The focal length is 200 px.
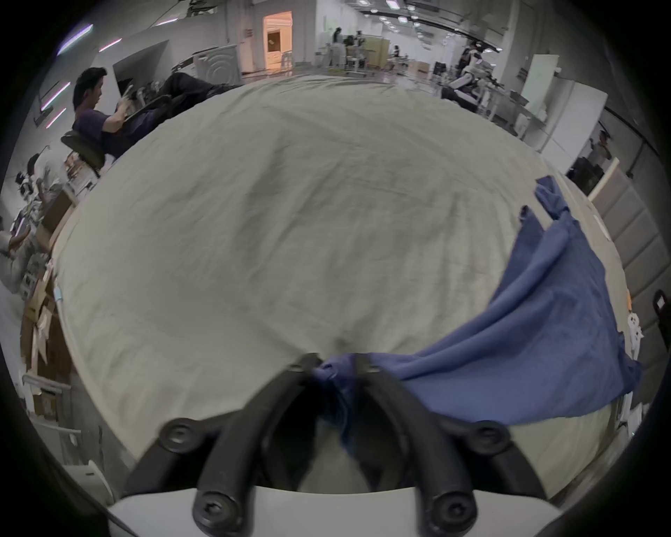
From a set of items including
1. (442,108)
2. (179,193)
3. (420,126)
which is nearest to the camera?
(179,193)

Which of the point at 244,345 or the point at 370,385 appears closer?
the point at 370,385

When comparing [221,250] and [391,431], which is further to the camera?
[221,250]

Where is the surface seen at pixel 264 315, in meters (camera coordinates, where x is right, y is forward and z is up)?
(-0.047, 0.122, -0.030)

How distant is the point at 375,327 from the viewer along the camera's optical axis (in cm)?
12.2

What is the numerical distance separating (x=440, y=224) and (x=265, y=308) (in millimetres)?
165

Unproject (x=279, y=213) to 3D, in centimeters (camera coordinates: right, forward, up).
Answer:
(-4.9, 16.5, 4.9)

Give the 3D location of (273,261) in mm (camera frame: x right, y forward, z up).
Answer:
(-46, 142, 6)

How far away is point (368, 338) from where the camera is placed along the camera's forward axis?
11.8cm

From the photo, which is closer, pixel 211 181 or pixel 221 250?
pixel 221 250

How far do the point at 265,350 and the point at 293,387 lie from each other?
47 mm

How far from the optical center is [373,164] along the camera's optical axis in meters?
0.209

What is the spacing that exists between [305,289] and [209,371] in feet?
0.284

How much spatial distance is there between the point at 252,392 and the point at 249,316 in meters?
0.050

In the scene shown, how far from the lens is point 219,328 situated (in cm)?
11.6

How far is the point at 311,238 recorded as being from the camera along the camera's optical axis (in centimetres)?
15.3

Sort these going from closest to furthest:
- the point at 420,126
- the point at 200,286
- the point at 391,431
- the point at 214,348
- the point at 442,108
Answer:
the point at 391,431 < the point at 214,348 < the point at 200,286 < the point at 420,126 < the point at 442,108

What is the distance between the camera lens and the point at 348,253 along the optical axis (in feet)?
0.485

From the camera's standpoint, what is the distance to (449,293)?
0.135 metres

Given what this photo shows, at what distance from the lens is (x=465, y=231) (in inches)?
6.57

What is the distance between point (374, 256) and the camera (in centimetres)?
14.7

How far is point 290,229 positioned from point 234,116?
379mm

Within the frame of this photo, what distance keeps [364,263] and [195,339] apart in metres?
0.133
